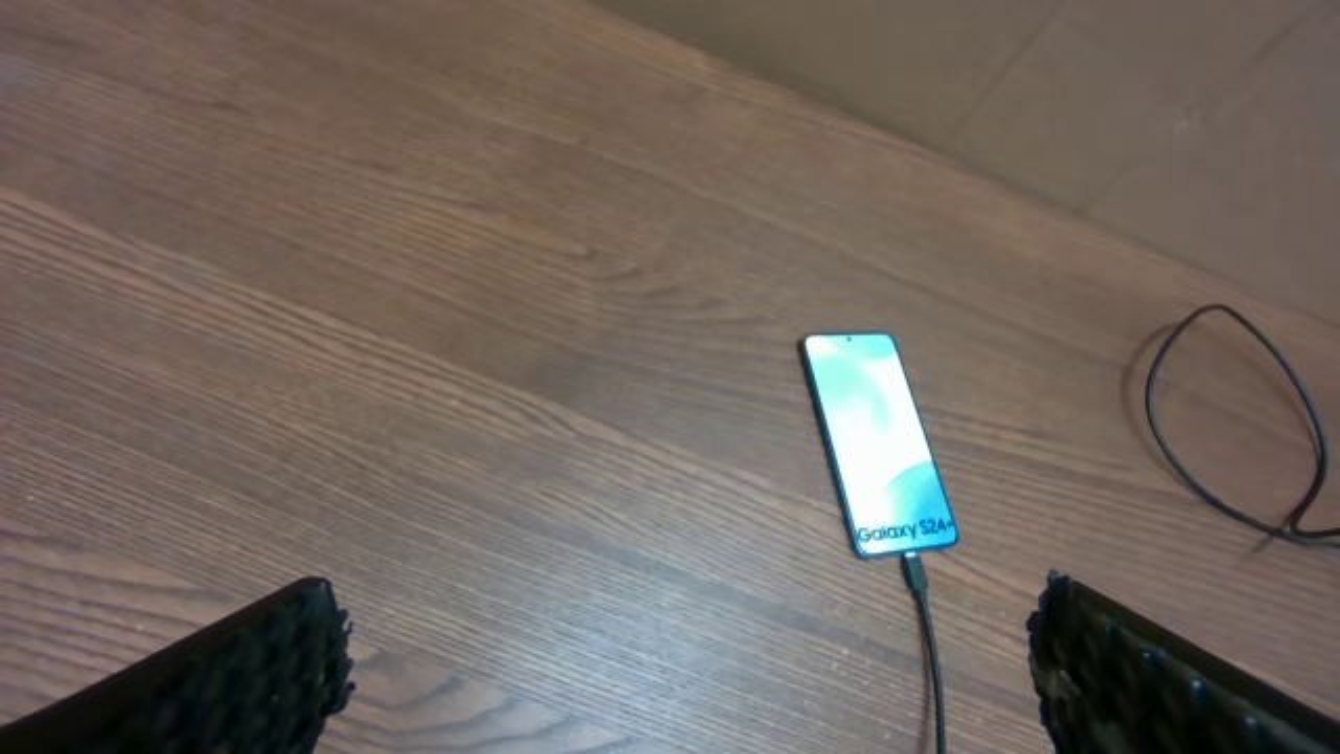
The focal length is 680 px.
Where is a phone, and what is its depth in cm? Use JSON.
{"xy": [886, 472], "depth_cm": 45.0}
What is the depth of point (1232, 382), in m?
0.584
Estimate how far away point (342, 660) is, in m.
0.096
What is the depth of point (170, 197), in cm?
42.2
